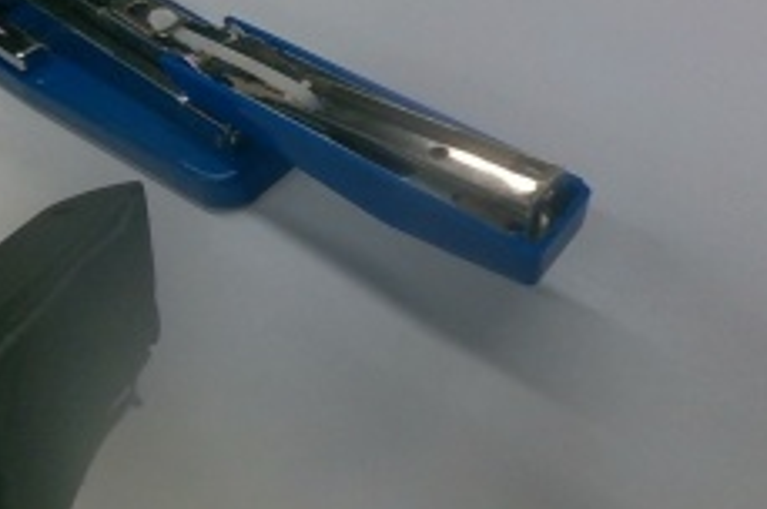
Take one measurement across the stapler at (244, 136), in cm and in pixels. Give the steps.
Real size ~ 4.6 cm
Endpoints: (212, 205), (289, 45)
Apparent size = sqrt((289 - 212)**2 + (205 - 45)**2) = 178 px
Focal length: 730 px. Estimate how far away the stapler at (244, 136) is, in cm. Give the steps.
Distance = focal length * real size / apparent size = 730 * 4.6 / 178 = 18.9 cm
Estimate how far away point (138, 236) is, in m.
0.085
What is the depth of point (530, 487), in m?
0.143
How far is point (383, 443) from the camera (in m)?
0.149
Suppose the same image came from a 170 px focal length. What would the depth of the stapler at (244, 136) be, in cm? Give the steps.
Distance = focal length * real size / apparent size = 170 * 4.6 / 178 = 4.4 cm
